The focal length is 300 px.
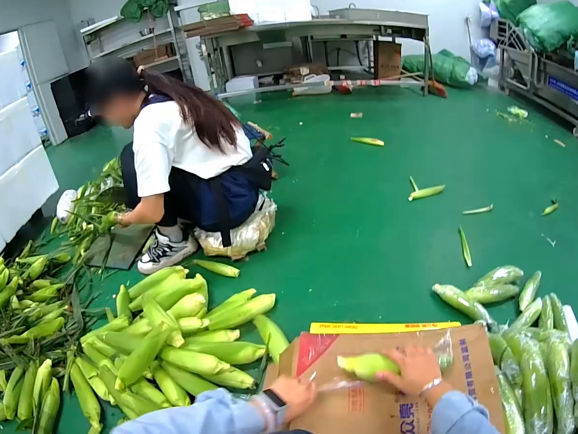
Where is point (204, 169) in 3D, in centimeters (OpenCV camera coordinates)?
(-26.3, -15.3, 92.1)

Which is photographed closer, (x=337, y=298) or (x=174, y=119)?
(x=174, y=119)

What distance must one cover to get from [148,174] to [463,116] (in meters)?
2.74

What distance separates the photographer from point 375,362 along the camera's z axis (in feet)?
1.65

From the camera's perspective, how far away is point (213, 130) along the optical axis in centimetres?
89.1

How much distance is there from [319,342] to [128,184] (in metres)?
0.78

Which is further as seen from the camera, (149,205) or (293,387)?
(149,205)

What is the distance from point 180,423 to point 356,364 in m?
0.35

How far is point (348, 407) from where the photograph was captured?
47.4 cm

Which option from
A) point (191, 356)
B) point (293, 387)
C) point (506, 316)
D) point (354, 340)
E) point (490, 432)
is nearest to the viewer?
point (490, 432)

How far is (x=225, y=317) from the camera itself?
79.8cm

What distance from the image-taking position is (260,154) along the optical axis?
3.431 feet

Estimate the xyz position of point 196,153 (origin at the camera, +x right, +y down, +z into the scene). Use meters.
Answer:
(-0.289, -0.203, 0.910)

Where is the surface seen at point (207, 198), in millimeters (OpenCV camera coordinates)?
(-263, -63, 952)

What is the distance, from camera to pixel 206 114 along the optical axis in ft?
2.86

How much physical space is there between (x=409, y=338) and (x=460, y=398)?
0.23m

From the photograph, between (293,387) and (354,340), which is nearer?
(293,387)

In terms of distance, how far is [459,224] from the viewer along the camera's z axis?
45.87 inches

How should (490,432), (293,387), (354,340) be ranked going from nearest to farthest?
(490,432) < (293,387) < (354,340)

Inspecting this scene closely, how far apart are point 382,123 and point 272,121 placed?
87.9 centimetres

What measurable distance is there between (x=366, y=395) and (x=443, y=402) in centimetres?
17.5

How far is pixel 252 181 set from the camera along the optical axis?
3.373 feet

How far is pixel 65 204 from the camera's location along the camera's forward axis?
1435mm
